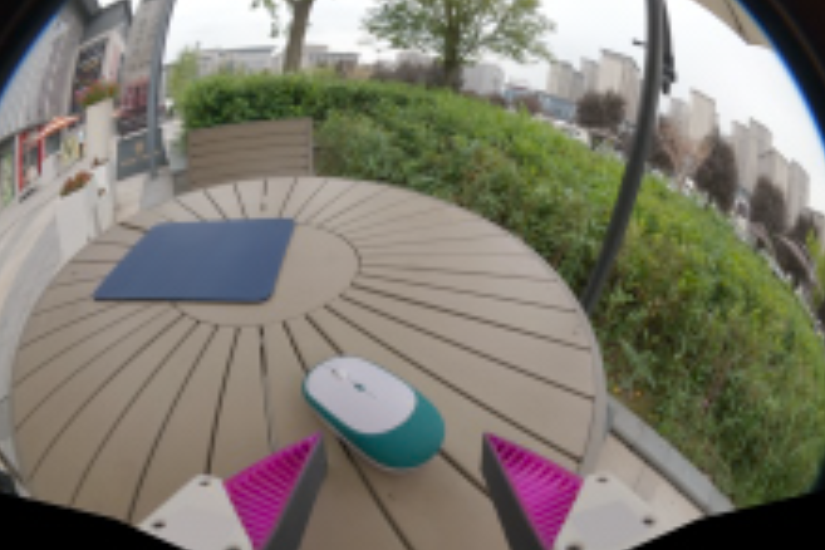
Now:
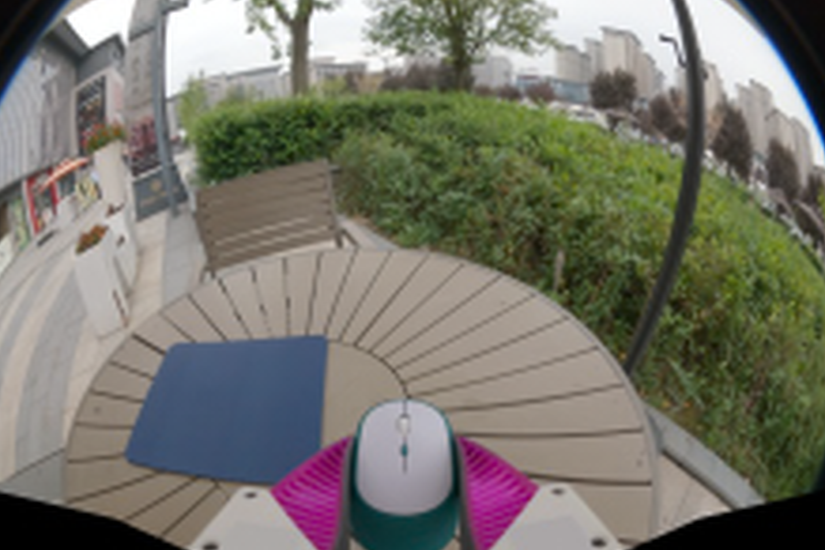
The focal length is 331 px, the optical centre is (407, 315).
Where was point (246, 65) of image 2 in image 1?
[241, 43]
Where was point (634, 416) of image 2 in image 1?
[571, 303]
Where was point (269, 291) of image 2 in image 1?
[248, 196]
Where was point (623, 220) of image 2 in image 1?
[583, 210]
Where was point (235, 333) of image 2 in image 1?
[213, 217]
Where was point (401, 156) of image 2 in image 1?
[378, 137]
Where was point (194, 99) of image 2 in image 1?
[185, 70]
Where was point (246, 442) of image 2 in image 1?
[210, 276]
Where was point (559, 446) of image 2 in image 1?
[496, 304]
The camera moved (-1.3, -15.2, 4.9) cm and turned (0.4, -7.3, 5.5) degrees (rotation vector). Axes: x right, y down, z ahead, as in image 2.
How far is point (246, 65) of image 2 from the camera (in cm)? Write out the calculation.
Match in image 1: (241, 43)
Lens distortion: too large to triangulate
Depth ≈ 333.1 cm
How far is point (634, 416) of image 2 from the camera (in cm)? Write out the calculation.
Match in image 1: (571, 303)
Lens distortion: too large to triangulate
Depth ≈ 30.3 cm
